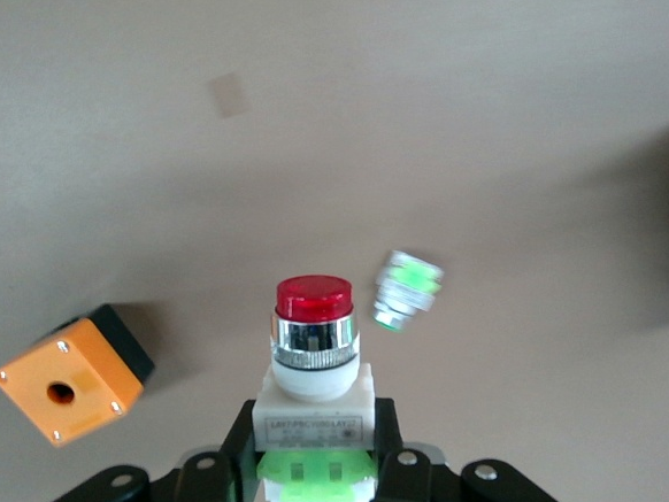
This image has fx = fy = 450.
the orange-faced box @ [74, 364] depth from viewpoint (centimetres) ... 34
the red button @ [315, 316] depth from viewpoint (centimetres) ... 14
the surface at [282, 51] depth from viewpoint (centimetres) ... 33
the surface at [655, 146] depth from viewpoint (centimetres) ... 35
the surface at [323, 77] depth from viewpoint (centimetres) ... 34
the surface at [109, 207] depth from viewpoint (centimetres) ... 36
